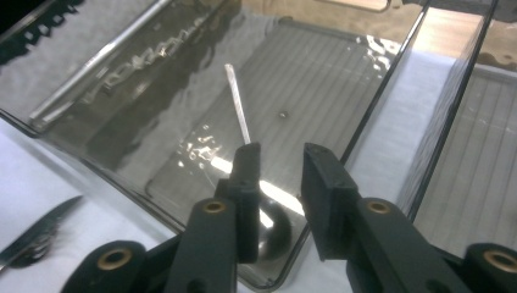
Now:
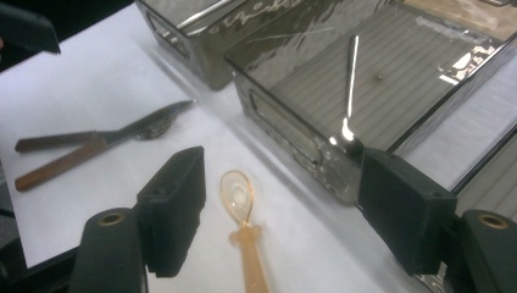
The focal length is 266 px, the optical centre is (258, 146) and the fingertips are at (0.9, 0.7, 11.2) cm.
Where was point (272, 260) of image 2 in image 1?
out of view
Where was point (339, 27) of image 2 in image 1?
[231, 63]
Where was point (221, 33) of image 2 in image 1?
[84, 115]
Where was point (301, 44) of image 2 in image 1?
[189, 98]
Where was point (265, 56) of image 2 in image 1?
[145, 130]
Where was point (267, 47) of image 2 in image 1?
[144, 119]
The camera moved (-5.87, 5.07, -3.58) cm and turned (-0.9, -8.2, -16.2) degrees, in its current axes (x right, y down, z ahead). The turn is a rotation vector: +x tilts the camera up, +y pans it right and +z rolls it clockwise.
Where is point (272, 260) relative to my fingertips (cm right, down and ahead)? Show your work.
Match in image 1: out of view, so can't triangulate
Depth by eye: about 20.7 cm
Right of the camera = (x - centre x) * depth / focal length = (272 - 258) * 20.7 / 266 = 1.1 cm
Down from the camera = (y - centre y) * depth / focal length = (260 - 146) * 20.7 / 266 = 8.9 cm
Offset = (right, down, depth) - fingertips = (1.1, 8.9, 20.7) - (0.9, 0.7, 11.2) = (0.2, 8.2, 9.5) cm
Between the fingers? no
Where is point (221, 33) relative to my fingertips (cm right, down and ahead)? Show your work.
Match in image 1: (84, 115)
Lens distortion: small
With the camera's turn undone = (84, 115) rotated by (0.9, 8.2, 16.2) degrees = (148, 74)
Disparity in x = 148 - 221 = -73 px
Pixels from centre = 148 - 258 = -110 px
Depth = (focal length * move right - pixels from centre * move ahead) / disparity = (266 * (-5.87) - (-110) * (-3.58)) / (-73) = (-1561.42 - 393.8) / (-73) = -1955.22 / (-73) = 26.8 cm
Right of the camera = (x - centre x) * depth / focal length = (221 - 258) * 26.8 / 266 = -3.7 cm
Down from the camera = (y - centre y) * depth / focal length = (33 - 146) * 26.8 / 266 = -11.4 cm
Offset = (right, down, depth) - fingertips = (-3.7, -11.4, 26.8) - (0.9, 0.7, 11.2) = (-4.6, -12.1, 15.6) cm
Between the fingers? no
